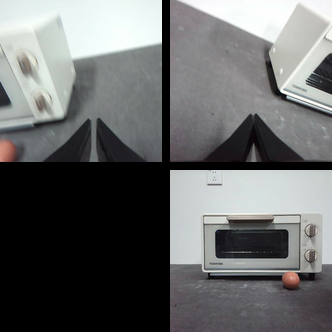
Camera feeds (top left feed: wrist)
> I need to center on the egg @ column 0, row 154. Shift left or right? Reply in plain English.
To bring the tool in line with the egg @ column 0, row 154, nudge it left.
> Tell me whether the egg @ column 0, row 154 is above or below the gripper axis in the wrist view, and how far. [centimetres] Reply in plain English.
The tool-frame vertical offset from the gripper line to the egg @ column 0, row 154 comes out to 14.0 cm down.
> Robot self-check: advance 7.2 cm in gripper direction; still short of the egg @ column 0, row 154? Yes or no?
yes
